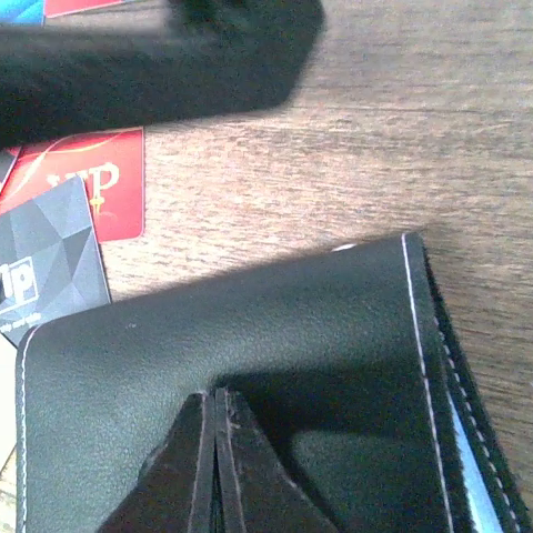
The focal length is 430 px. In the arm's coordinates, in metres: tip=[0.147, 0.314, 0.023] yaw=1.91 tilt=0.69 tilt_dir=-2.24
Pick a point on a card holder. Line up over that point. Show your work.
Card holder: at (327, 339)
Where the gripper would land: (244, 407)
Offset right in the image: about 0.025 m
Offset up in the image: about 0.019 m
Image right, in the arm's axes = (cos(yaw), sin(yaw)) = (cos(1.91), sin(1.91)) = (-0.333, 0.943)
Image up, in the arm's axes = (-sin(yaw), cos(yaw)) = (-0.943, -0.333)
Move = offset right * image right + offset up * image up = 0.025 * (-0.333, 0.943) + 0.019 * (-0.943, -0.333) = (-0.026, 0.017) m
Target = tip + move = (0.147, 0.314) + (-0.026, 0.017) = (0.121, 0.331) m
Length of the move = sqrt((-0.026)^2 + 0.017^2) = 0.031 m
Lined up already (within 0.02 m)? 0.031 >= 0.02, so no
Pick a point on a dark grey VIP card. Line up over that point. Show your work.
Dark grey VIP card: at (40, 247)
Where the gripper would land: (244, 407)
Offset right in the image: about -0.071 m
Offset up in the image: about 0.047 m
Image right, in the arm's axes = (cos(yaw), sin(yaw)) = (cos(1.91), sin(1.91)) = (-0.333, 0.943)
Image up, in the arm's axes = (-sin(yaw), cos(yaw)) = (-0.943, -0.333)
Move = offset right * image right + offset up * image up = -0.071 * (-0.333, 0.943) + 0.047 * (-0.943, -0.333) = (-0.021, -0.083) m
Target = tip + move = (0.147, 0.314) + (-0.021, -0.083) = (0.126, 0.231) m
Length of the move = sqrt((-0.021)^2 + (-0.083)^2) = 0.086 m
Lined up already (within 0.02 m)? 0.086 >= 0.02, so no
